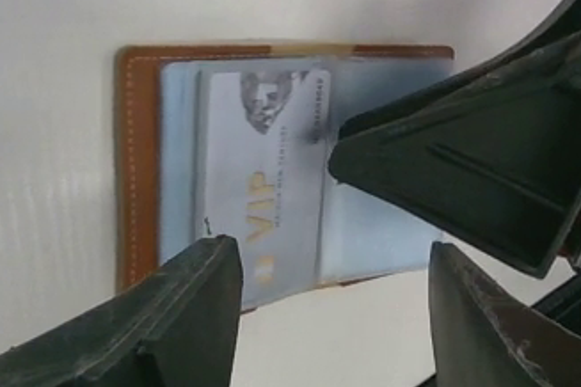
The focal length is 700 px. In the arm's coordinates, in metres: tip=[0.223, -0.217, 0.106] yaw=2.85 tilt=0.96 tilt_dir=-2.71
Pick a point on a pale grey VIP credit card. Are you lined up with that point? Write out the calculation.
Pale grey VIP credit card: pixel (263, 148)
Going straight down, the gripper lands at: (104, 154)
Error right in the picture ≈ 0.055 m
Error up in the picture ≈ -0.006 m
Picture right, in the arm's axes = (cos(yaw), sin(yaw)) = (cos(2.85), sin(2.85)) = (-0.958, 0.287)
Picture up, in the arm's axes = (-sin(yaw), cos(yaw)) = (-0.287, -0.958)
Move = error right * picture right + error up * picture up = 0.055 * (-0.958, 0.287) + (-0.006) * (-0.287, -0.958) = (-0.051, 0.022) m
New position = tip + move = (0.223, -0.217) + (-0.051, 0.022) = (0.172, -0.195) m
Length of the move = sqrt((-0.051)^2 + 0.022^2) = 0.056 m
Lined up (within 0.02 m)? 0.056 >= 0.02, so no
